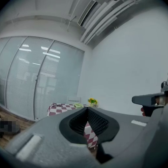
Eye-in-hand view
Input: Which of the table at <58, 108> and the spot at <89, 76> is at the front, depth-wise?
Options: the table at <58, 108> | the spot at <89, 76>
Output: the table at <58, 108>
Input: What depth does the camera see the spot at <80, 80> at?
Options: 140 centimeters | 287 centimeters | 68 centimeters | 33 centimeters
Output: 140 centimeters
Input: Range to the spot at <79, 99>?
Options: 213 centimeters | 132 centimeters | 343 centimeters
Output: 132 centimeters
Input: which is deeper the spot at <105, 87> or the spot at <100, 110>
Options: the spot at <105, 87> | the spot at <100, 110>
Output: the spot at <105, 87>
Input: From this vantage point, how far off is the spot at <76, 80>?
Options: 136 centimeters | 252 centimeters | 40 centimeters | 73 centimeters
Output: 136 centimeters
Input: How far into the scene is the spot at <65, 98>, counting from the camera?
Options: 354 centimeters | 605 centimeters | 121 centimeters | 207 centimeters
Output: 121 centimeters
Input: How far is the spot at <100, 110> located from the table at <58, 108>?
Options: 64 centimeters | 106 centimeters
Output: 64 centimeters
